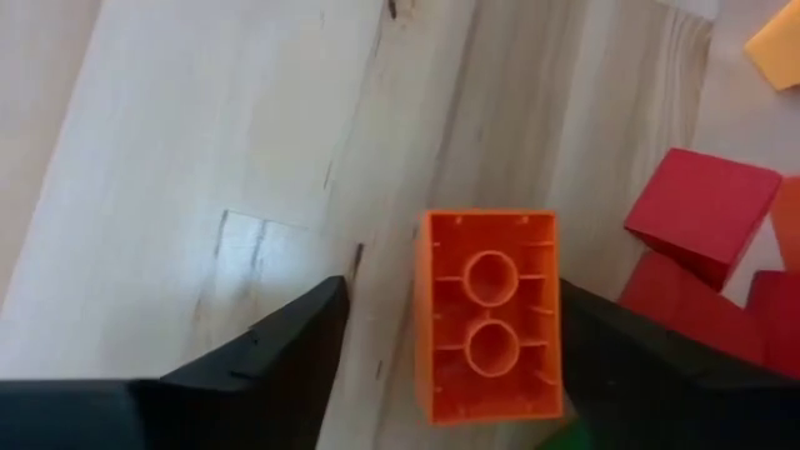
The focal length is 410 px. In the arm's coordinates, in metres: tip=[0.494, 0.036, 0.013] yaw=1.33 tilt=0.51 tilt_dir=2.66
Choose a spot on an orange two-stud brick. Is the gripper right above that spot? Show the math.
Orange two-stud brick: pixel (491, 314)
Spot straight below the gripper: (440, 299)
Gap right in the picture ≈ 0.005 m
Gap up in the picture ≈ -0.003 m
Picture right, in the arm's axes = (cos(yaw), sin(yaw)) = (cos(1.33), sin(1.33)) = (0.238, 0.971)
Picture up, in the arm's axes = (-sin(yaw), cos(yaw)) = (-0.971, 0.238)
Move = gap right · picture right + gap up · picture up = 0.005 · (0.238, 0.971) + (-0.003) · (-0.971, 0.238) = (0.004, 0.004) m
New position = tip + move = (0.494, 0.036) + (0.004, 0.004) = (0.498, 0.040) m
Length of the move = √(0.004² + 0.004²) = 0.006 m
Lined up (within 0.02 m)? 0.006 < 0.02, so yes
